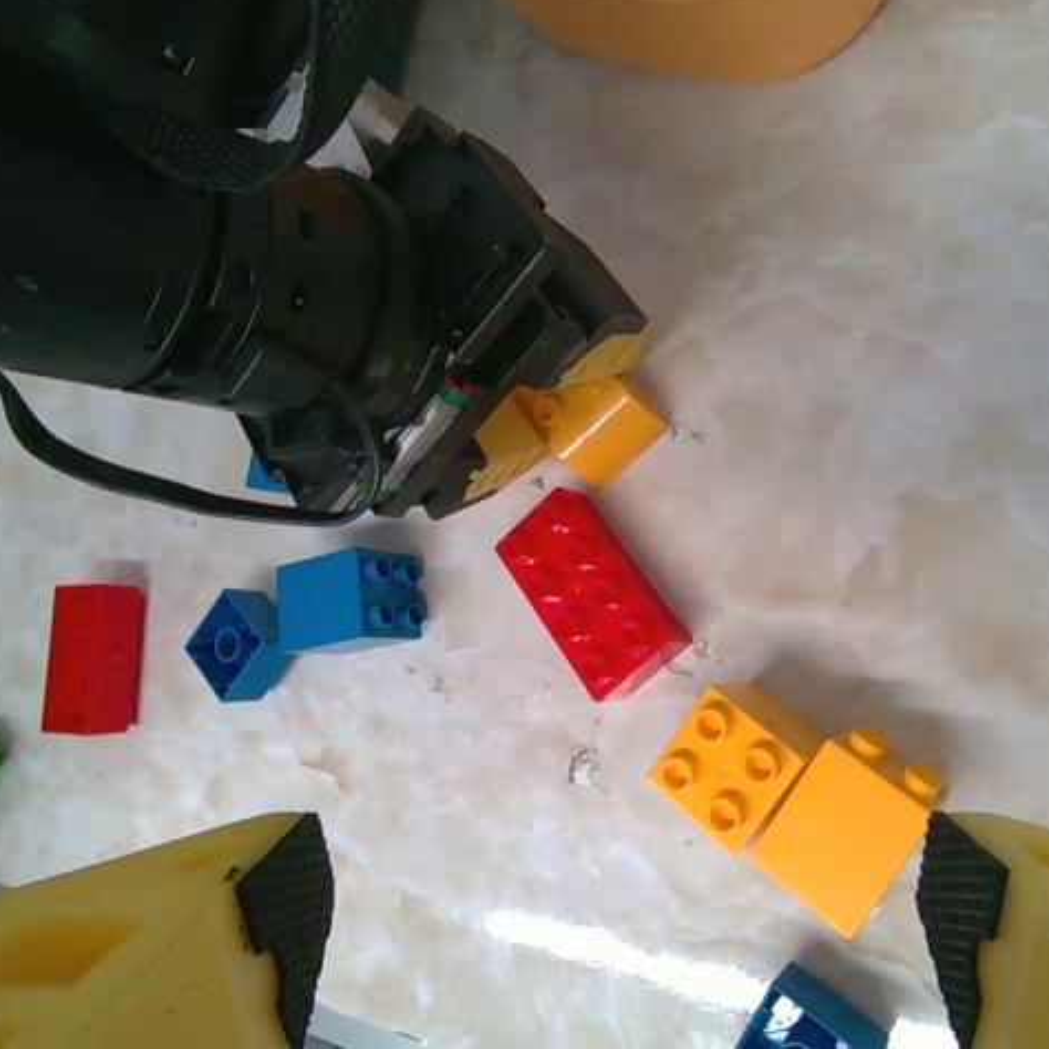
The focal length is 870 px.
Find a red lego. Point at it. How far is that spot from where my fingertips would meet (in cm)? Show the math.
Where the fingertips would meet: at (628, 856), depth: about 9.3 cm
Red lego: at (594, 600), depth: about 26.9 cm
Forward = object depth - fingertip depth = 26.9 - 9.3 = 17.6 cm
Right of the fingertips: about -0.9 cm
Down from the fingertips: about -1.3 cm
Straight-line distance = sqrt(forward^2 + right^2 + down^2) = sqrt(17.6^2 + (-0.9)^2 + (-1.3)^2) = 17.7 cm
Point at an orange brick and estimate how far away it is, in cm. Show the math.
Pixel: (850, 822)
Edge pixels: (799, 894), (893, 762)
Size in pixels = sqrt((893 - 799)^2 + (894 - 762)^2) = 162 px
Real size: about 4.1 cm
Distance = focal length * real size / size in pixels = 870 * 4.1 / 162 = 22.0 cm
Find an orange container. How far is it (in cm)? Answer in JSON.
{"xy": [707, 32], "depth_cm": 25.7}
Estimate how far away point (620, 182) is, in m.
0.309
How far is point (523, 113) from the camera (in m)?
0.332
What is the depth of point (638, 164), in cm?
30.7
